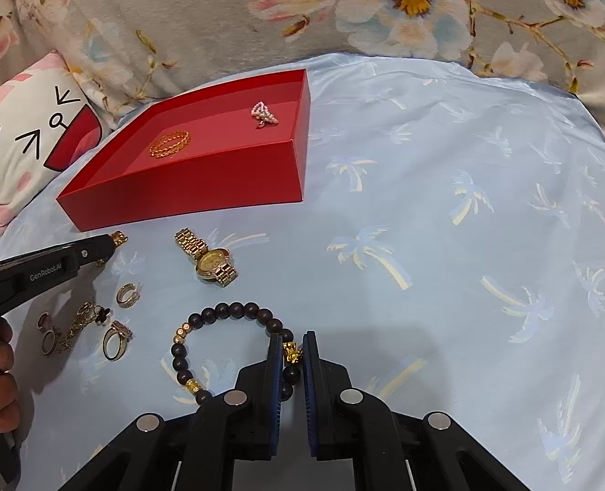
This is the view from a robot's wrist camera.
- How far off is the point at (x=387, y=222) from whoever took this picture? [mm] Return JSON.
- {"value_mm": 177}
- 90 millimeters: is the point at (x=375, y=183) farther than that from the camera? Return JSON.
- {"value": true}
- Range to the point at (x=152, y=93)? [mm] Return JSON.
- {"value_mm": 500}
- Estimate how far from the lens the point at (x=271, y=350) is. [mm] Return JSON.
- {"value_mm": 100}
